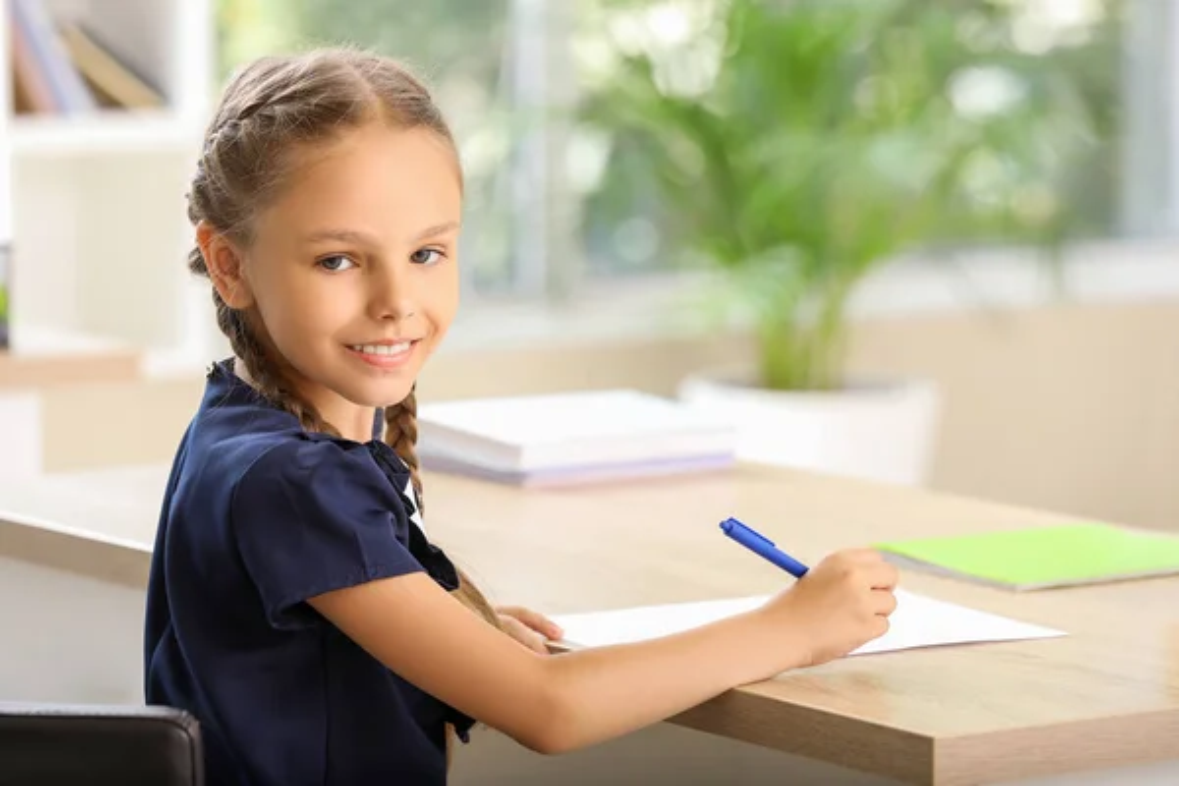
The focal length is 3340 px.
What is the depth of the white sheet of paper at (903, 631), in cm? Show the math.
Edges: (566, 648), (1051, 628)
Actual size ≈ 27.5 cm
Apparent size = √((1051 − 566)² + (648 − 628)²) = 485 px
Distance = focal length × actual size / apparent size = 3340 × 27.5 / 485 = 189.4 cm
